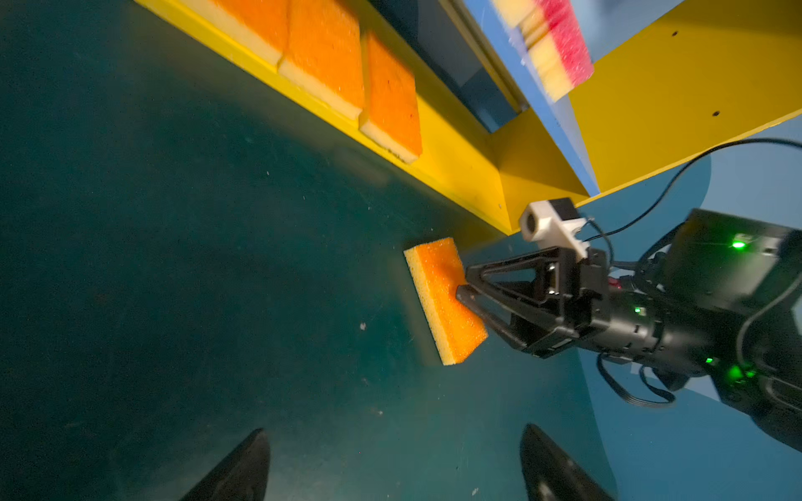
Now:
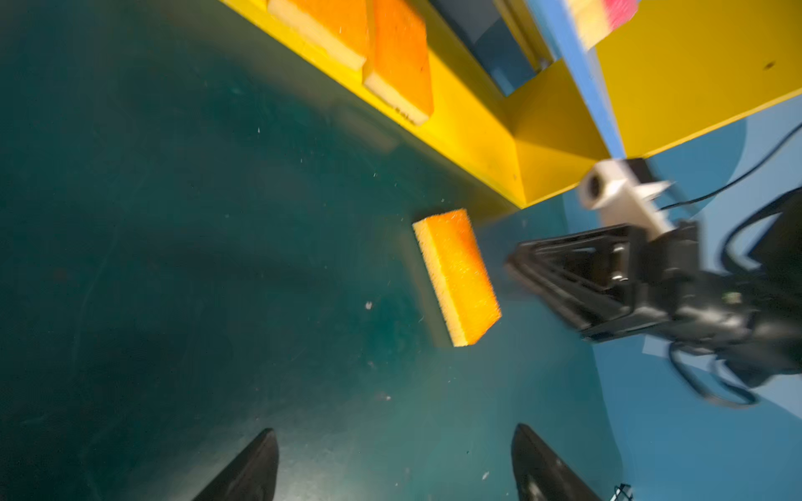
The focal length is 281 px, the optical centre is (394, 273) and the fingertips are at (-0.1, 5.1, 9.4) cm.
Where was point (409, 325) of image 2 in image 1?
[400, 344]
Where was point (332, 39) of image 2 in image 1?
[333, 95]
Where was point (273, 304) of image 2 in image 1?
[278, 324]
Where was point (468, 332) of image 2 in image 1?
[456, 352]
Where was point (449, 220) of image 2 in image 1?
[437, 247]
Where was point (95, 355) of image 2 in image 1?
[126, 368]
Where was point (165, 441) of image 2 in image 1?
[181, 446]
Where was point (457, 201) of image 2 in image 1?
[444, 230]
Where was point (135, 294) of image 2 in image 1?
[161, 315]
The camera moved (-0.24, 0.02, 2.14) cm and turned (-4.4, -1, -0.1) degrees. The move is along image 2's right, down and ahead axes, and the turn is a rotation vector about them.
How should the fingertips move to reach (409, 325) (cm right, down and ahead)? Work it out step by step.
Match in image 1: (400, 344)
Lens distortion: small
With the camera's turn undone = (400, 344) rotated by (4.4, 1, 0.1) degrees = (405, 321)
Shift in x = 405 - 409 = -4 px, too small to triangulate
Estimated depth ≈ 22.3 cm
Right of the camera ≈ 1.1 cm
Down from the camera ≈ 3.8 cm
Offset = (right, down, depth) - fingertips = (1.1, 3.8, 22.3) - (-0.1, 5.1, 9.4) = (1.2, -1.3, 12.9) cm
Would the fingertips close on that exact spot? no
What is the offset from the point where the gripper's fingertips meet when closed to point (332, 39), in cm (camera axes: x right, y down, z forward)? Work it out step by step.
Match in image 1: (333, 95)
Lens distortion: small
With the camera's turn undone = (333, 95) rotated by (4.4, 1, 0.1) degrees = (335, 64)
Shift in y = 64 - 39 = 25 px
Pixels from centre = 64 - 273 = -209 px
Depth = (focal length × move down - pixels from centre × move ahead) / shift = (281 × 0.02 - (-209) × 2.14) / 25 = (5.62 - (-447.26)) / 25 = 452.88 / 25 = 18.1 cm
Right of the camera ≈ -4.0 cm
Down from the camera ≈ -14.1 cm
Offset = (right, down, depth) - fingertips = (-4.0, -14.1, 18.1) - (-0.1, 5.1, 9.4) = (-3.9, -19.2, 8.7) cm
Would the fingertips close on that exact spot? no
